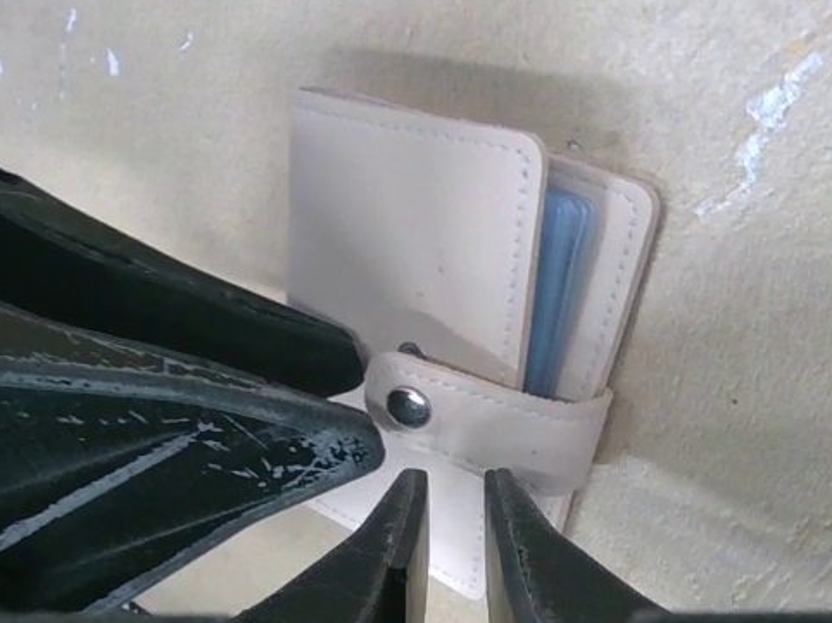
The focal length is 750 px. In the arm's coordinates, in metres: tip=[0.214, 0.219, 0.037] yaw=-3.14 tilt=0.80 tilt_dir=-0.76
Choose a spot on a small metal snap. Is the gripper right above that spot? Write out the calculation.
Small metal snap: pixel (409, 411)
Spot straight below the gripper: (536, 432)
Error right in the image ≈ -0.015 m
Error up in the image ≈ 0.010 m
Image right, in the arm's axes = (cos(yaw), sin(yaw)) = (cos(-3.14), sin(-3.14)) = (-1.000, -0.002)
Image up, in the arm's axes = (-sin(yaw), cos(yaw)) = (0.002, -1.000)
Move = error right × image right + error up × image up = -0.015 × (-1.000, -0.002) + 0.010 × (0.002, -1.000) = (0.015, -0.010) m
New position = tip + move = (0.214, 0.219) + (0.015, -0.010) = (0.229, 0.209) m
Distance to move = √(0.015² + (-0.010)²) = 0.018 m
Lined up (within 0.02 m)? 0.018 < 0.02, so yes
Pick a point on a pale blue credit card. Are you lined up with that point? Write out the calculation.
Pale blue credit card: pixel (568, 225)
Spot straight below the gripper: (536, 432)
Error right in the image ≈ 0.013 m
Error up in the image ≈ 0.050 m
Image right, in the arm's axes = (cos(yaw), sin(yaw)) = (cos(-3.14), sin(-3.14)) = (-1.000, -0.002)
Image up, in the arm's axes = (-sin(yaw), cos(yaw)) = (0.002, -1.000)
Move = error right × image right + error up × image up = 0.013 × (-1.000, -0.002) + 0.050 × (0.002, -1.000) = (-0.013, -0.050) m
New position = tip + move = (0.214, 0.219) + (-0.013, -0.050) = (0.201, 0.169) m
Distance to move = √((-0.013)² + (-0.050)²) = 0.052 m
Lined up (within 0.02 m)? 0.052 ≥ 0.02, so no
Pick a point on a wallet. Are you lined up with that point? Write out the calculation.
Wallet: pixel (425, 190)
Spot straight below the gripper: (536, 432)
Error right in the image ≈ -0.012 m
Error up in the image ≈ 0.055 m
Image right, in the arm's axes = (cos(yaw), sin(yaw)) = (cos(-3.14), sin(-3.14)) = (-1.000, -0.002)
Image up, in the arm's axes = (-sin(yaw), cos(yaw)) = (0.002, -1.000)
Move = error right × image right + error up × image up = -0.012 × (-1.000, -0.002) + 0.055 × (0.002, -1.000) = (0.012, -0.055) m
New position = tip + move = (0.214, 0.219) + (0.012, -0.055) = (0.226, 0.164) m
Distance to move = √(0.012² + (-0.055)²) = 0.056 m
Lined up (within 0.02 m)? 0.056 ≥ 0.02, so no
